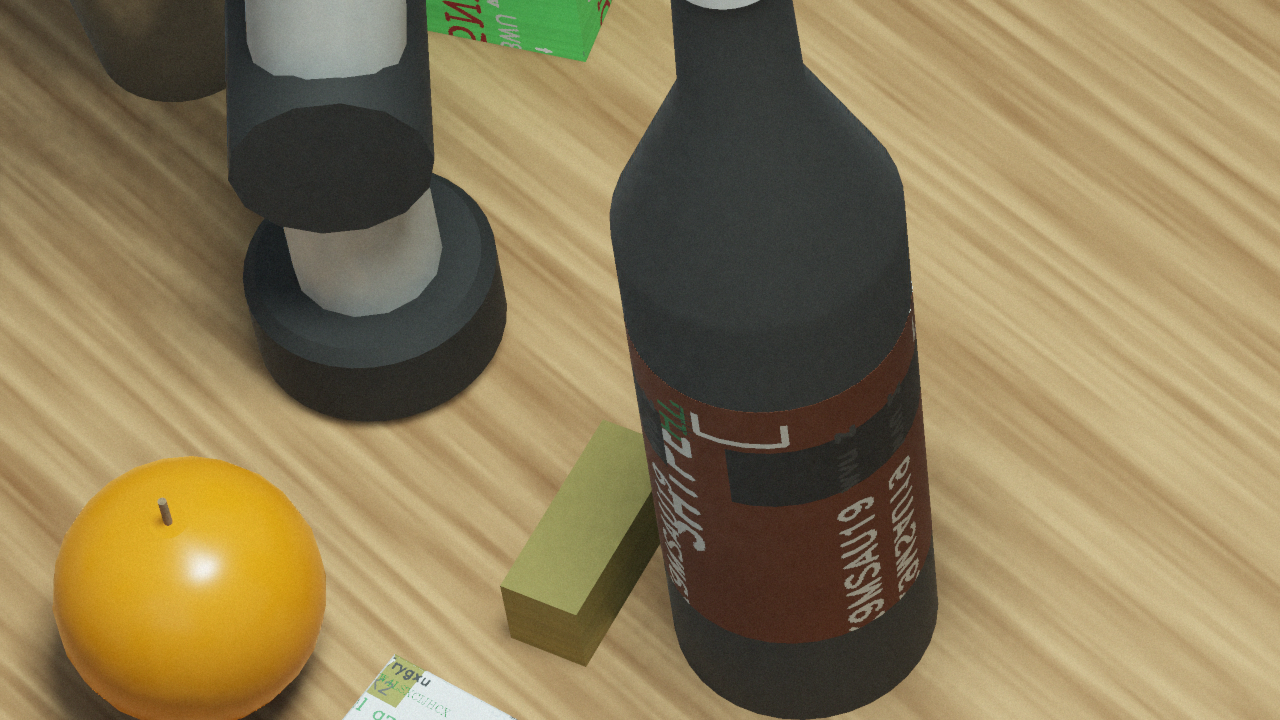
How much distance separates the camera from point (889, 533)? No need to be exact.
about 1.3 m
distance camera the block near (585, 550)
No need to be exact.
about 1.4 m
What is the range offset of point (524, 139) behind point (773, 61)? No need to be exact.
about 0.3 m
